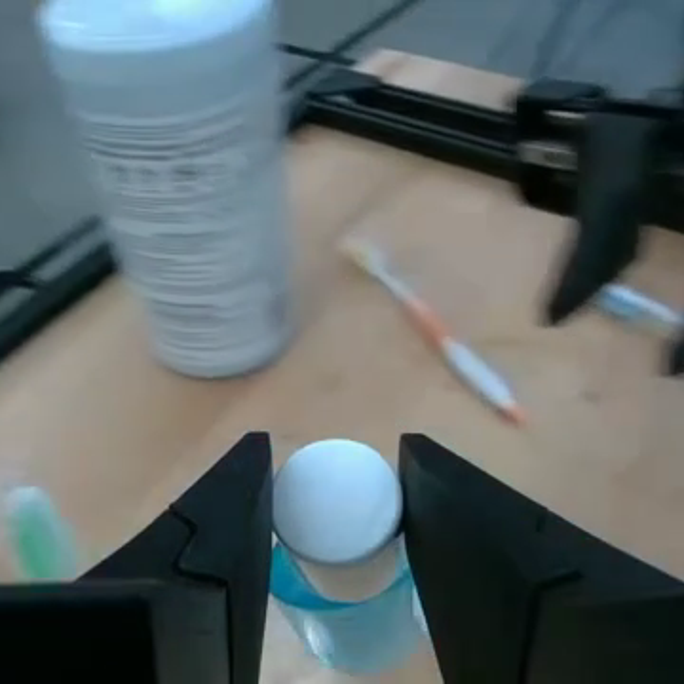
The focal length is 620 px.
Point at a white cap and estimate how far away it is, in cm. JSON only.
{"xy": [339, 504], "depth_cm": 9.7}
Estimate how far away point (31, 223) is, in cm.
199.7
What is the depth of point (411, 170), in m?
0.542
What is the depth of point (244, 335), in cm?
37.1
